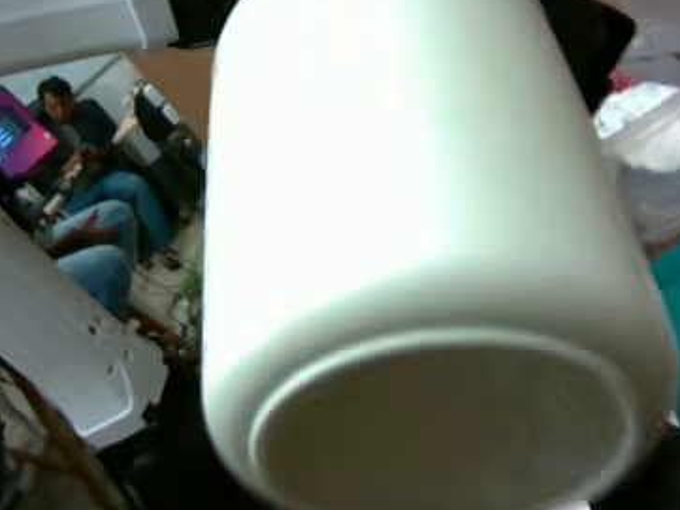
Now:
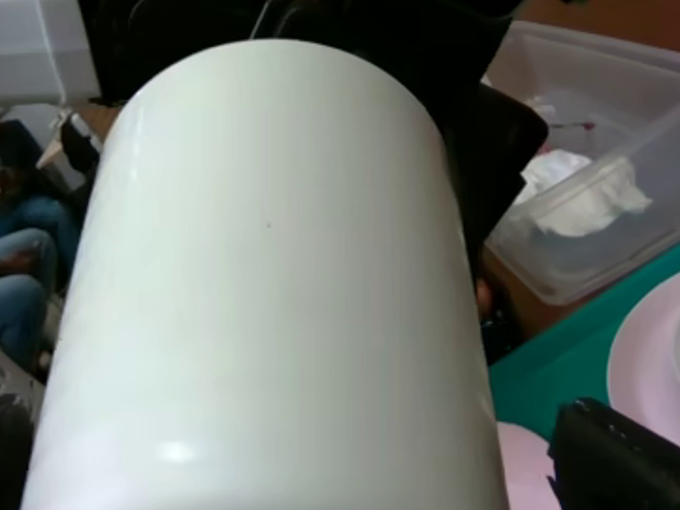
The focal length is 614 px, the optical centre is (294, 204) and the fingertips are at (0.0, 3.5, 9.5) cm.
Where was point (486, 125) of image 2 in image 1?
[567, 29]
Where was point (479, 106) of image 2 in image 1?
[563, 2]
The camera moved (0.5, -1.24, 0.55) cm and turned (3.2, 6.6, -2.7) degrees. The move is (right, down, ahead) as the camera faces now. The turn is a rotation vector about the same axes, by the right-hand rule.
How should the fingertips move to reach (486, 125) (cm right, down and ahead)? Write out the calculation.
Same point in image 1: (567, 29)
Lens distortion: small
With the camera's turn undone = (567, 29) rotated by (-3.2, -6.6, 2.7) degrees = (490, 83)
Shift in y = 83 - 125 = -42 px
Pixels from centre = 83 - 204 = -121 px
Depth = (focal length * move down - pixels from centre * move ahead) / shift = (614 * (-1.24) - (-121) * 0.55) / (-42) = (-761.36 - (-66.55)) / (-42) = -694.81 / (-42) = 16.5 cm
Right of the camera = (x - centre x) * depth / focal length = (486 - 294) * 16.5 / 614 = 5.2 cm
Down from the camera = (y - centre y) * depth / focal length = (125 - 204) * 16.5 / 614 = -2.1 cm
From the fingertips = (right, down, depth) - fingertips = (5.2, -2.1, 16.5) - (0.0, 3.5, 9.5) = (5.2, -5.6, 7.0) cm
Would the fingertips close on that exact spot? no
